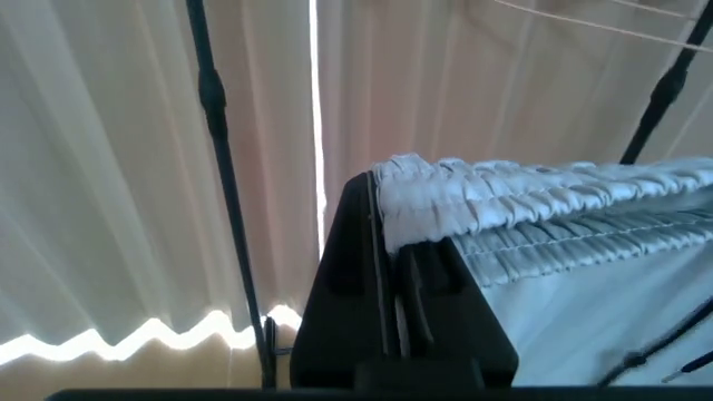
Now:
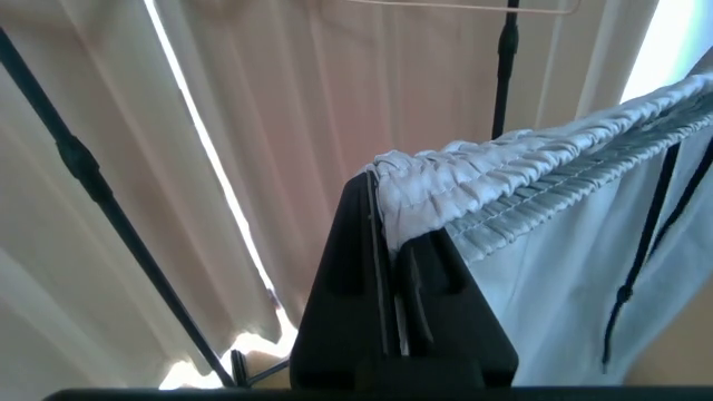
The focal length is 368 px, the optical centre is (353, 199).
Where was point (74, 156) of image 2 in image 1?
[210, 88]
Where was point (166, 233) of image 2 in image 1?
[249, 186]
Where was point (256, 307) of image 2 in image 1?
[305, 283]
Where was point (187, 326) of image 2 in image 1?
[247, 281]
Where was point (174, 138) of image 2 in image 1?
[288, 97]
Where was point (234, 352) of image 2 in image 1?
[269, 319]
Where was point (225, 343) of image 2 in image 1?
[266, 307]
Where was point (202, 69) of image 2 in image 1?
[337, 36]
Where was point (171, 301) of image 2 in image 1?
[241, 251]
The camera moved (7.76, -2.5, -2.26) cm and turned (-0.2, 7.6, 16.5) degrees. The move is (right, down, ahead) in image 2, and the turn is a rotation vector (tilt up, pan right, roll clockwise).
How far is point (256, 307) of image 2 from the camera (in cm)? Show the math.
In image 1: (305, 283)
Lens distortion: small
Without the rotation = (305, 283) rotated by (0.2, -7.6, -16.5) degrees = (282, 301)
Parallax in x = 282 - 256 = 26 px
Pixels from centre = 282 - 353 = -71 px
Depth = (focal length × move right - pixels from centre × move ahead) / parallax = (368 × 7.76 - (-71) × (-2.26)) / 26 = (2855.68 - 160.46) / 26 = 2695.22 / 26 = 103.7 cm
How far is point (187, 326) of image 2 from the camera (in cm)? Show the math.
In image 1: (247, 281)
Lens distortion: small
Without the rotation = (247, 281) rotated by (0.2, -7.6, -16.5) degrees = (222, 318)
Parallax in x = 222 - 187 = 35 px
Pixels from centre = 222 - 353 = -131 px
Depth = (focal length × move right - pixels from centre × move ahead) / parallax = (368 × 7.76 - (-131) × (-2.26)) / 35 = (2855.68 - 296.06) / 35 = 2559.62 / 35 = 73.1 cm
